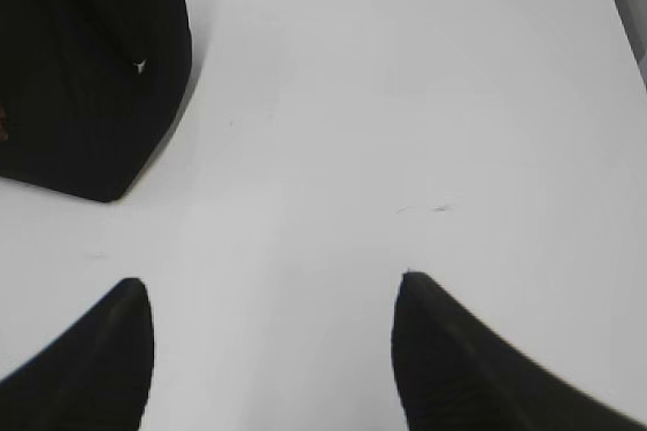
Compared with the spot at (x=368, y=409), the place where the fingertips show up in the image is higher.
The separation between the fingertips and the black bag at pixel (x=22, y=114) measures 277 millimeters.
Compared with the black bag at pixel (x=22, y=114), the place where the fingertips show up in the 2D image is lower.
